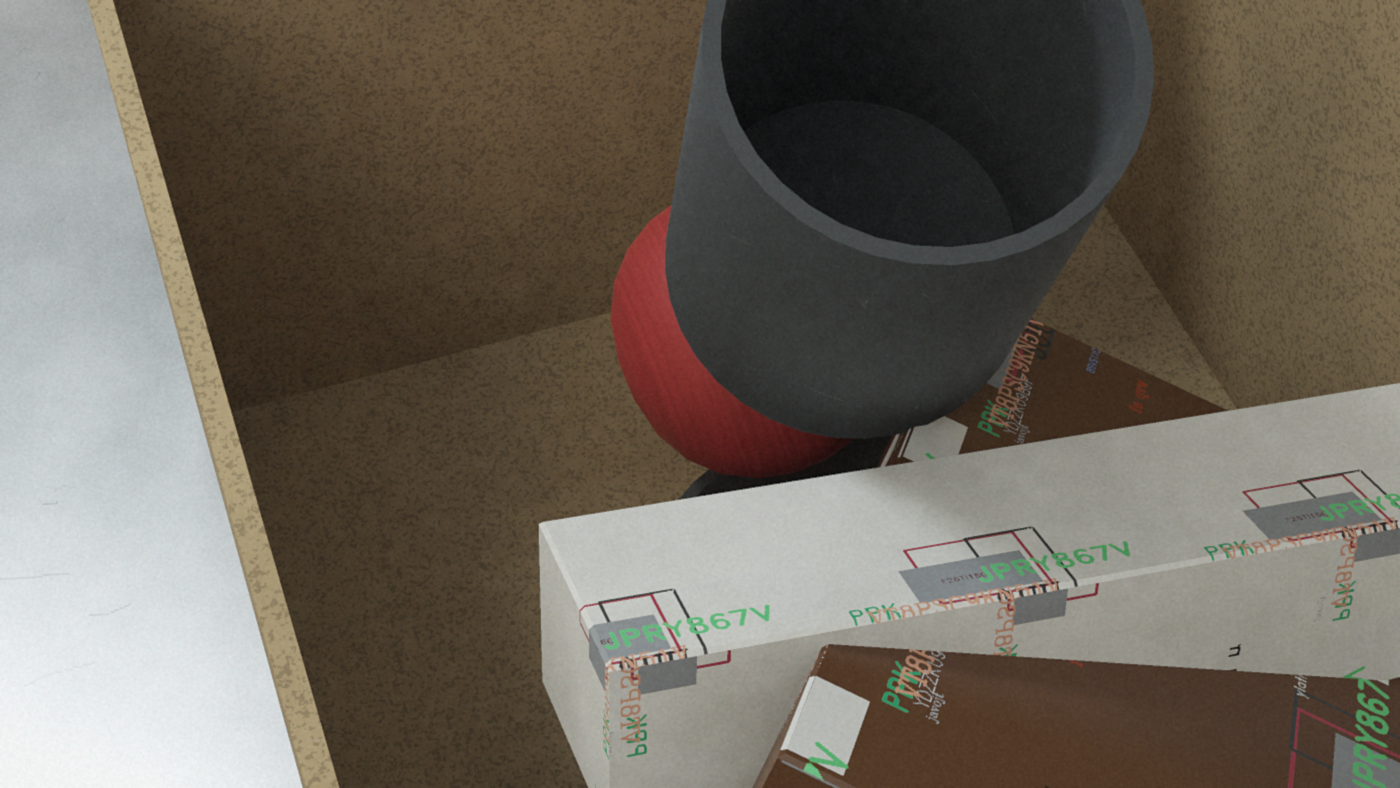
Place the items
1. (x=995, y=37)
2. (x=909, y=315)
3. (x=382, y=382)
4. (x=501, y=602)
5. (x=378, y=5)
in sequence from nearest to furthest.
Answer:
(x=909, y=315) → (x=995, y=37) → (x=378, y=5) → (x=501, y=602) → (x=382, y=382)

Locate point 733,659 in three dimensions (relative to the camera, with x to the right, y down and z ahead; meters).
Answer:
(0.006, 0.044, 0.380)

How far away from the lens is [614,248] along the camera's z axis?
23.74 inches

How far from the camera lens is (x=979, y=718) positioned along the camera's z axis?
383 millimetres

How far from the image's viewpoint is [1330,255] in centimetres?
53.0

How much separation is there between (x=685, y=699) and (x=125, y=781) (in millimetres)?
204

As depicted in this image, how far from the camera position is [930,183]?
459mm

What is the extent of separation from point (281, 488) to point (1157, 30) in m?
0.25

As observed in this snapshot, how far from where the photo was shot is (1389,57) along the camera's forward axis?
1.587 ft

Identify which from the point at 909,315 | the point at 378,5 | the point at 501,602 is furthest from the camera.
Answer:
the point at 501,602

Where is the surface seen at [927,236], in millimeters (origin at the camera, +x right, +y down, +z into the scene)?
(45, -31, 456)

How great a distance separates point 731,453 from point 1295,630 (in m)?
0.13

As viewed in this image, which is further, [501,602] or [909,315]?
[501,602]

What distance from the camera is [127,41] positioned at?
500 mm

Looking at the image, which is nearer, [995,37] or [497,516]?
[995,37]

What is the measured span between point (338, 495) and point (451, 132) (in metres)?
0.10

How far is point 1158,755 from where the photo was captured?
391 mm

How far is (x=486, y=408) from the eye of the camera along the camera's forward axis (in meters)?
0.60

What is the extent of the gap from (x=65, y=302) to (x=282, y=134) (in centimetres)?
12.6

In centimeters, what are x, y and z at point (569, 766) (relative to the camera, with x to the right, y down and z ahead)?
(-3.0, 8.6, 53.1)

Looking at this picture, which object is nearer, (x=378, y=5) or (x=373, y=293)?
(x=378, y=5)

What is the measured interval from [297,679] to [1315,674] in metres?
0.19

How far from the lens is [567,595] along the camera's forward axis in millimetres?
395
